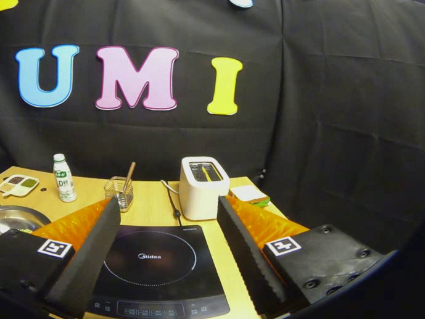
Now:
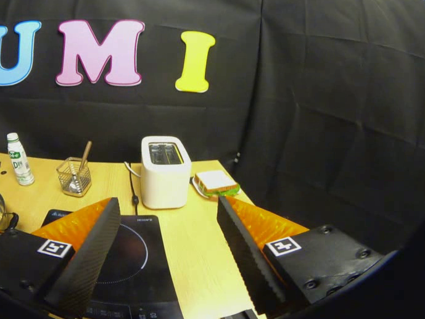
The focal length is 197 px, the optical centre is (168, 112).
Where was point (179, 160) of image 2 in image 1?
[218, 177]
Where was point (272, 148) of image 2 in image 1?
[296, 163]
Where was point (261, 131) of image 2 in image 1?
[286, 148]
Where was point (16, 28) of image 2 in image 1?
[54, 51]
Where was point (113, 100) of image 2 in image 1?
[150, 124]
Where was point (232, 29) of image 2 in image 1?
[257, 53]
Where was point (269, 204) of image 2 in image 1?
[295, 215]
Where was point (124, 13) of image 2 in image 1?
[158, 40]
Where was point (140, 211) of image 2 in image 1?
[183, 222]
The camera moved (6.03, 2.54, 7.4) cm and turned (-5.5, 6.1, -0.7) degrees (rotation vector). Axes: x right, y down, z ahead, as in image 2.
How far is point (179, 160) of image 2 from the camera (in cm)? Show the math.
In image 1: (218, 177)
Lens distortion: too large to triangulate
Estimated depth ≈ 50.1 cm
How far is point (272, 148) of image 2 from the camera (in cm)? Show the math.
In image 1: (296, 163)
Lens distortion: too large to triangulate
Estimated depth ≈ 89.5 cm
